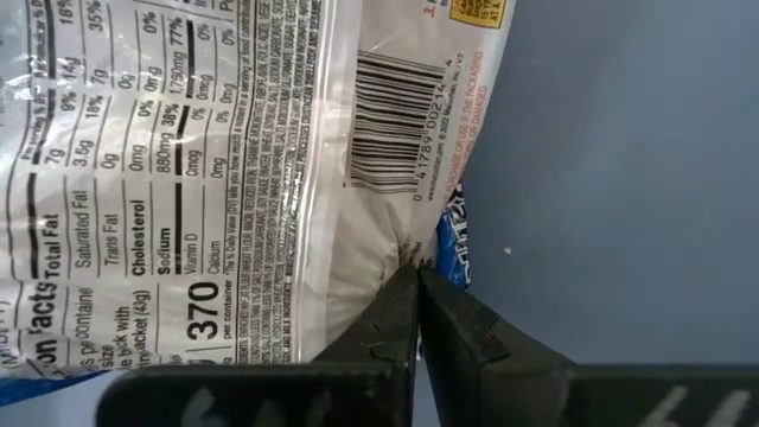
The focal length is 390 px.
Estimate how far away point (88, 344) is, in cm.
8.6
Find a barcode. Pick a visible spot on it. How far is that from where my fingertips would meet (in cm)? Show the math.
Where the fingertips would meet: pixel (418, 284), depth: about 11.0 cm
Barcode: pixel (396, 82), depth: about 9.2 cm
Forward = object depth - fingertip depth = 9.2 - 11.0 = -1.8 cm
Right of the fingertips: about -0.7 cm
Down from the fingertips: about -5.1 cm
Distance = sqrt(forward^2 + right^2 + down^2) = sqrt((-1.8)^2 + (-0.7)^2 + (-5.1)^2) = 5.5 cm
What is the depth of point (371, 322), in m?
0.072
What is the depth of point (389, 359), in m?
0.059
